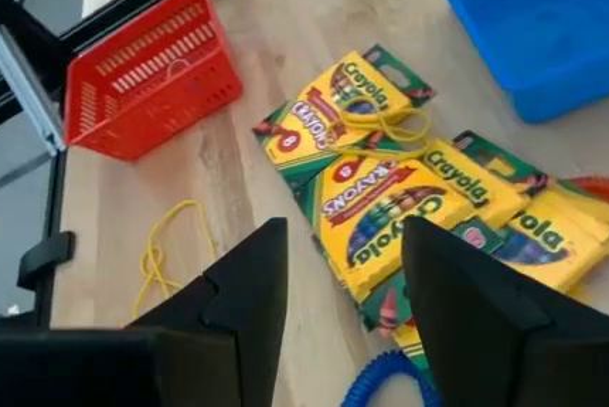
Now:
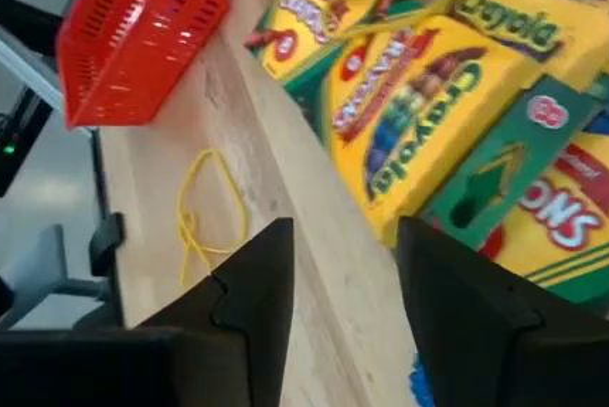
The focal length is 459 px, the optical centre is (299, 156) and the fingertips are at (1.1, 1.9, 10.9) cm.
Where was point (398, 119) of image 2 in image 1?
[379, 218]
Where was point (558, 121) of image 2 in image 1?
[480, 244]
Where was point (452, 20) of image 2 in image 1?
[422, 165]
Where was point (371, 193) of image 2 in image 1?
[352, 262]
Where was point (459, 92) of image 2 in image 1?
[426, 212]
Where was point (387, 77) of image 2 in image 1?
[373, 188]
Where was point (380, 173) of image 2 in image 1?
[361, 250]
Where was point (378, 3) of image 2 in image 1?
[370, 136]
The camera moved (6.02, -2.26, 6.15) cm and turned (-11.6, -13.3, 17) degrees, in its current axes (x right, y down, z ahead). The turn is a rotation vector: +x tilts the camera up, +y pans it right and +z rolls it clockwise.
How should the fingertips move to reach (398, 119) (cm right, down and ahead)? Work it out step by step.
In image 1: (379, 218)
Lens distortion: small
With the camera's turn undone = (379, 218) rotated by (11.6, 13.3, -17) degrees = (496, 82)
Disparity in x = 496 - 398 = 98 px
Pixels from centre = 496 - 299 = 197 px
Depth = (focal length * move right - pixels from centre * move ahead) / disparity = (459 * 6.02 - 197 * 6.15) / 98 = (2763.18 - 1211.55) / 98 = 1551.63 / 98 = 15.8 cm
Right of the camera = (x - centre x) * depth / focal length = (398 - 299) * 15.8 / 459 = 3.4 cm
Down from the camera = (y - centre y) * depth / focal length = (119 - 156) * 15.8 / 459 = -1.3 cm
From the fingertips = (right, down, depth) - fingertips = (3.4, -1.3, 15.8) - (1.1, 1.9, 10.9) = (2.3, -3.2, 4.9) cm
Between the fingers? no
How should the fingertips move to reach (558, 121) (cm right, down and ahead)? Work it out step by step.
In image 1: (480, 244)
Lens distortion: small
With the camera's turn undone = (480, 244) rotated by (11.6, 13.3, -17) degrees = (622, 75)
Disparity in x = 622 - 558 = 64 px
Pixels from centre = 622 - 299 = 323 px
Depth = (focal length * move right - pixels from centre * move ahead) / disparity = (459 * 6.02 - 323 * 6.15) / 64 = (2763.18 - 1986.45) / 64 = 776.73 / 64 = 12.1 cm
Right of the camera = (x - centre x) * depth / focal length = (558 - 299) * 12.1 / 459 = 6.8 cm
Down from the camera = (y - centre y) * depth / focal length = (121 - 156) * 12.1 / 459 = -0.9 cm
From the fingertips = (right, down, depth) - fingertips = (6.8, -0.9, 12.1) - (1.1, 1.9, 10.9) = (5.7, -2.8, 1.2) cm
Between the fingers? no
